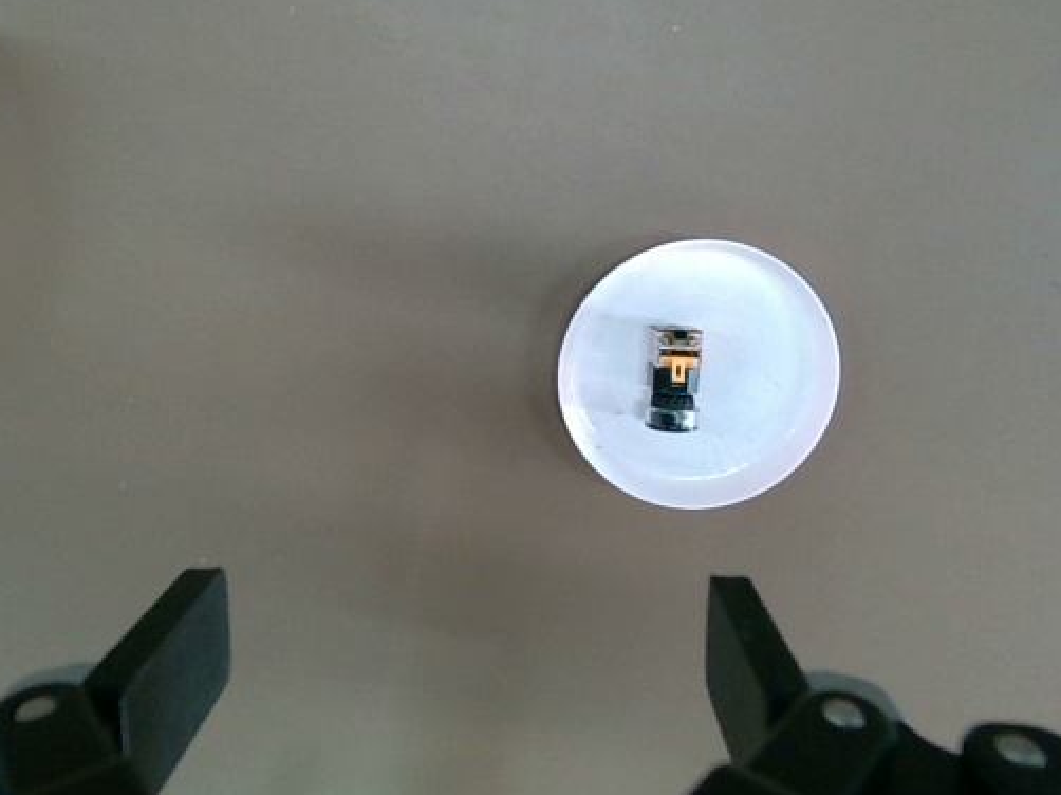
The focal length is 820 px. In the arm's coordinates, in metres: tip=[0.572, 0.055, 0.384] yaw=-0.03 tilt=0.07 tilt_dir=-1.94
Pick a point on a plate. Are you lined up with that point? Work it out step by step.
Plate: at (770, 345)
Where the gripper would land: (519, 284)
Offset right in the image ≈ 0.166 m
Offset up in the image ≈ -0.043 m
Image right, in the arm's axes = (cos(yaw), sin(yaw)) = (cos(-0.03), sin(-0.03)) = (1.000, -0.030)
Image up, in the arm's axes = (-sin(yaw), cos(yaw)) = (0.030, 1.000)
Move = offset right × image right + offset up × image up = 0.166 × (1.000, -0.030) + (-0.043) × (0.030, 1.000) = (0.165, -0.048) m
New position = tip + move = (0.572, 0.055) + (0.165, -0.048) = (0.737, 0.007) m
Length of the move = √(0.165² + (-0.048)²) = 0.172 m
Lined up (within 0.02 m)? 0.172 ≥ 0.02, so no
